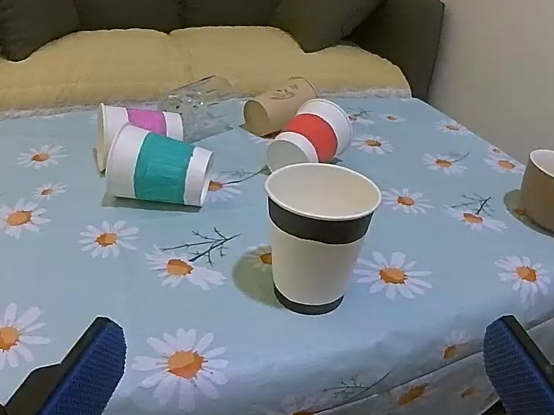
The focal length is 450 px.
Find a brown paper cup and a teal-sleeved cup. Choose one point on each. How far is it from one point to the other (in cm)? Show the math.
Brown paper cup: at (278, 106), depth ≈ 56.5 cm
Teal-sleeved cup: at (158, 177), depth ≈ 38.5 cm
Difference across the image ≈ 13.7 cm
Depth difference = 56.5 − 38.5 = 18.0 cm
Straight-line distance = √(difference across the image² + depth difference²) = √(13.7² + 18.0²) = 22.6 cm
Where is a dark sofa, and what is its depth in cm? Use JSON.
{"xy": [175, 17], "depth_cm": 131.7}
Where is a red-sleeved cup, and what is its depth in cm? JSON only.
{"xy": [310, 142], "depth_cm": 46.0}
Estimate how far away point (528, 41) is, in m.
0.865
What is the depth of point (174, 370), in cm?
25.5
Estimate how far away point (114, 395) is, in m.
0.232
